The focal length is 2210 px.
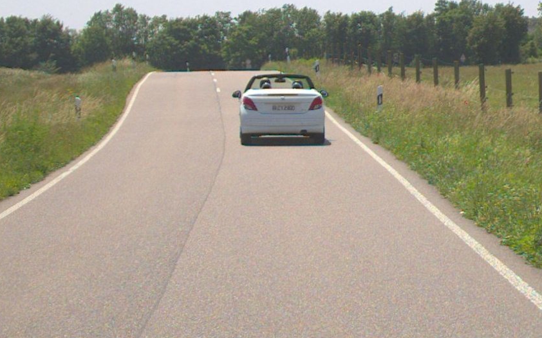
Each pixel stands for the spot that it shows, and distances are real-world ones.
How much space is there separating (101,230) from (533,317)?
10.1m

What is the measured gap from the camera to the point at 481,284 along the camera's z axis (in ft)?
55.2

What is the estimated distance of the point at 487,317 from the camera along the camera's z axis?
14436 millimetres

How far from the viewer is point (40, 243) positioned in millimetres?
22149

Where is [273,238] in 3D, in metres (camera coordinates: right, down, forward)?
(0.02, 0.67, 21.63)

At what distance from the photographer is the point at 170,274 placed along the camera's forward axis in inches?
702

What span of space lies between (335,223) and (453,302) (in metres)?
7.98

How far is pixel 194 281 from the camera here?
675 inches

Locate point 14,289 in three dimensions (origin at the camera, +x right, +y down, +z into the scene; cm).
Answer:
(-201, 94, 1747)

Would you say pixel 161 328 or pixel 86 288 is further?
pixel 86 288

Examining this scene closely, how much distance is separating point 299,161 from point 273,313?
21811 mm

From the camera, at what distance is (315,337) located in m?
13.5

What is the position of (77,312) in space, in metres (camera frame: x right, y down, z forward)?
(-1.35, 0.99, 15.47)

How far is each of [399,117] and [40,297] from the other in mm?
32657

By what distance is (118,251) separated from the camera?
20.6 meters

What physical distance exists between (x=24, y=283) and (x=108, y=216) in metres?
8.14

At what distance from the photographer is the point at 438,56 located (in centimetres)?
6398

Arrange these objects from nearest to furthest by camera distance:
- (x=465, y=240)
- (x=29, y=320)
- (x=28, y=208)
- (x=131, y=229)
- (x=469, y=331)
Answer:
1. (x=469, y=331)
2. (x=29, y=320)
3. (x=465, y=240)
4. (x=131, y=229)
5. (x=28, y=208)

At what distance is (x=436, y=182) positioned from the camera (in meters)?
31.0

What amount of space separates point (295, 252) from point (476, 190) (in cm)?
799

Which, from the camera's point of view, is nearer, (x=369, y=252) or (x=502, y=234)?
(x=369, y=252)

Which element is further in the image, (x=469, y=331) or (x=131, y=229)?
(x=131, y=229)

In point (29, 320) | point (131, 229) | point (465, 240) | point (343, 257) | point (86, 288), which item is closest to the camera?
point (29, 320)
